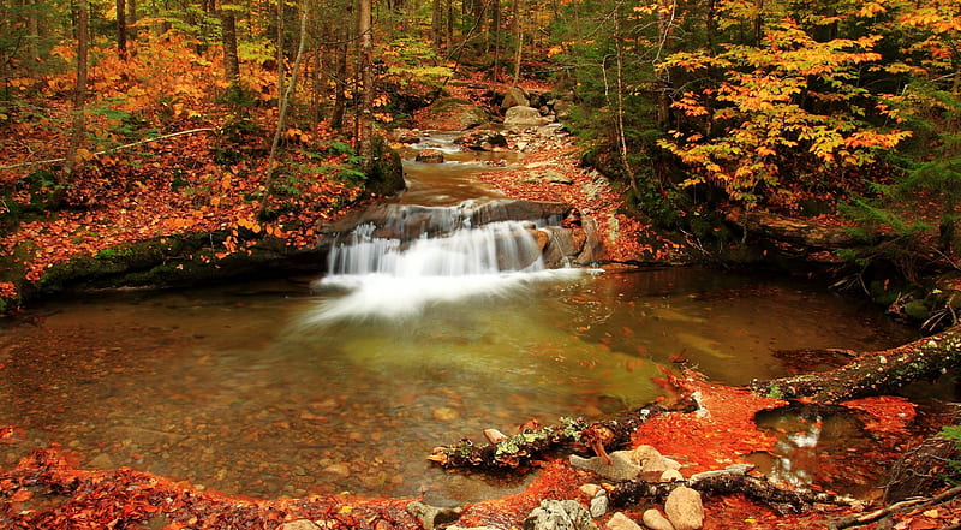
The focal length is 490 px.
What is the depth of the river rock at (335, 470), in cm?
430.1
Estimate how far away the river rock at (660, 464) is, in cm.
417.6
